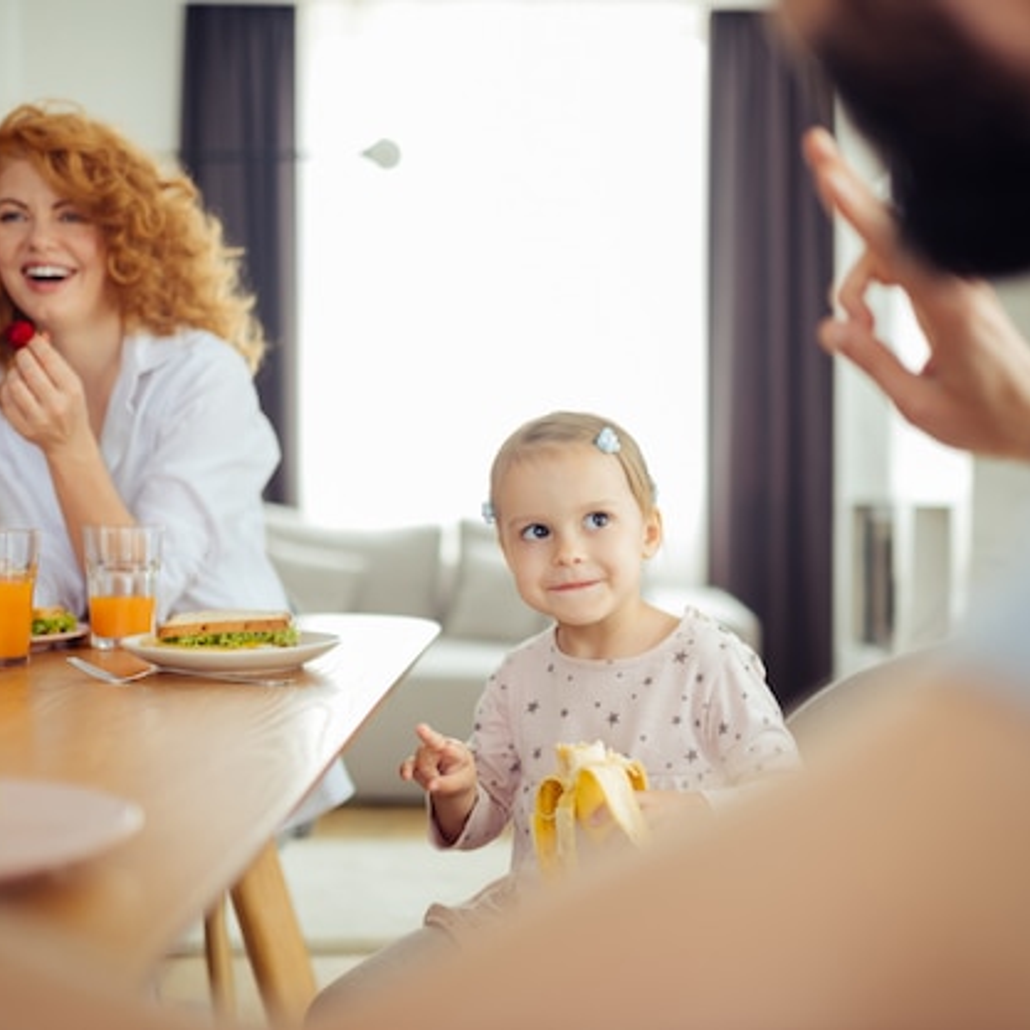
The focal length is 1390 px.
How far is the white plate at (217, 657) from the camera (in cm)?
139.6
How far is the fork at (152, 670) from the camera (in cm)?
139.1
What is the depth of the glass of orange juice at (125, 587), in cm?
167.2
